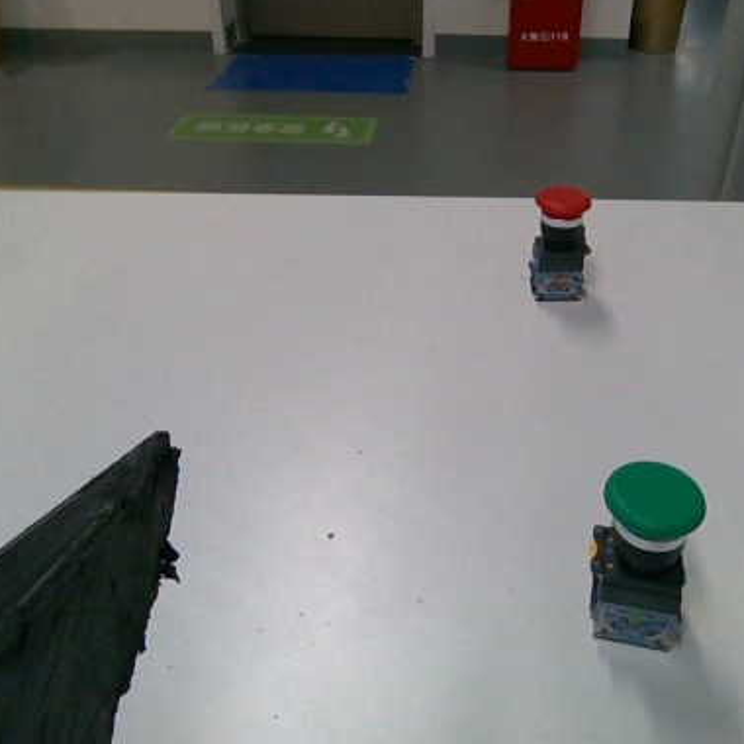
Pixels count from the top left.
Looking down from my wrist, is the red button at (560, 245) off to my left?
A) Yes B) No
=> B) No
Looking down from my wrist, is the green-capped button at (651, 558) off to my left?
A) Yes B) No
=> B) No
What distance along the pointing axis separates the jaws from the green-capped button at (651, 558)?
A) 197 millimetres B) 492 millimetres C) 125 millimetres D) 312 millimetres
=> C) 125 millimetres
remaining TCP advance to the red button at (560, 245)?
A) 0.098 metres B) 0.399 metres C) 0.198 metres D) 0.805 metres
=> B) 0.399 metres
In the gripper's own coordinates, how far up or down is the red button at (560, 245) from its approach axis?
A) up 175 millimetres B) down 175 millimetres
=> B) down 175 millimetres
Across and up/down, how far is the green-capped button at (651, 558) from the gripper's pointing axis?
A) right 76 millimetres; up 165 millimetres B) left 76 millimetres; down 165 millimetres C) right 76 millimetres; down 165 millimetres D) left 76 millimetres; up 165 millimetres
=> C) right 76 millimetres; down 165 millimetres
